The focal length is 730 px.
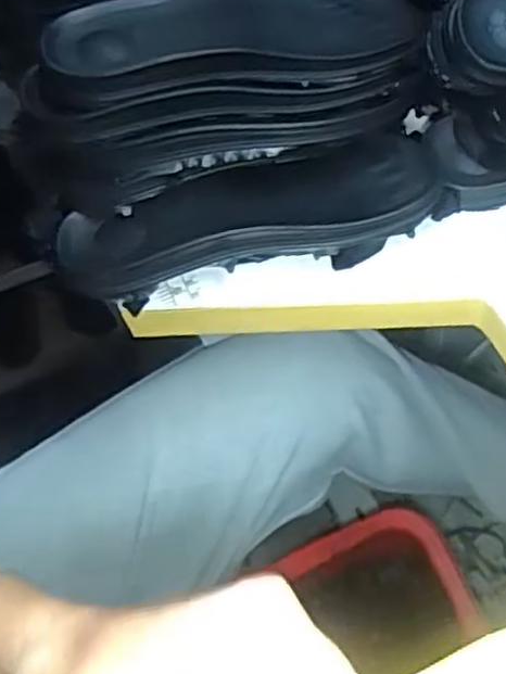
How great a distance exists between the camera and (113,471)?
527 mm

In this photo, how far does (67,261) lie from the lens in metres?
0.437

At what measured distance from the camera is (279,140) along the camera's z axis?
422 mm

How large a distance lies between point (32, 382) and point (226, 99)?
2.781 feet

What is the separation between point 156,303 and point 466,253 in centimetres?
19.6

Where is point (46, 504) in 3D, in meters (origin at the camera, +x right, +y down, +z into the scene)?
(-0.139, 0.110, 0.541)

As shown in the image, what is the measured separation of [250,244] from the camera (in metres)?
0.431

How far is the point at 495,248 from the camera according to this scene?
44.4cm

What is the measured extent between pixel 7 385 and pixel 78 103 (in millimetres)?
836

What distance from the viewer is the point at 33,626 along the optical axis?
28.4 cm

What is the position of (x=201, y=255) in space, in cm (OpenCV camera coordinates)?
(-3.0, -4.9, 43.0)

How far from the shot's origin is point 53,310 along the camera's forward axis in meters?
1.139

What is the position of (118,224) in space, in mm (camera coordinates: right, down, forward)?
(-81, -70, 448)

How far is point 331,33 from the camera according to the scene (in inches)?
17.27

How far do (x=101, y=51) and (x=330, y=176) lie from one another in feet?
0.526

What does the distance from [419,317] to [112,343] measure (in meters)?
0.782

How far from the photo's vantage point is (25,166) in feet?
2.561

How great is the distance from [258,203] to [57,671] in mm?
265
